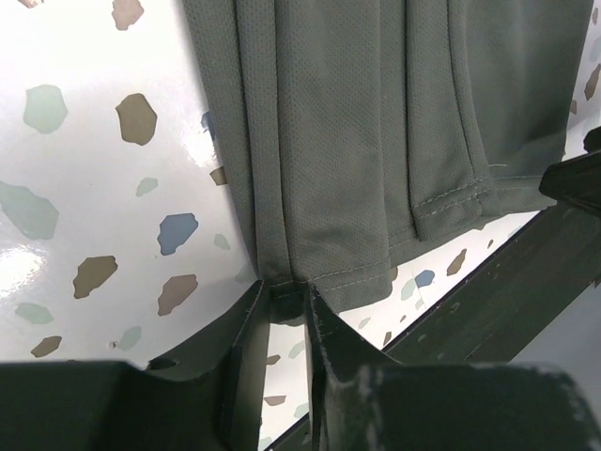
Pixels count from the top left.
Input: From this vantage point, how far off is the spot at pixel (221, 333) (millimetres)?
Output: 92 millimeters
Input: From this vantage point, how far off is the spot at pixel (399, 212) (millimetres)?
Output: 184 millimeters
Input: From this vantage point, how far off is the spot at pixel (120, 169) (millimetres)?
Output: 122 millimeters
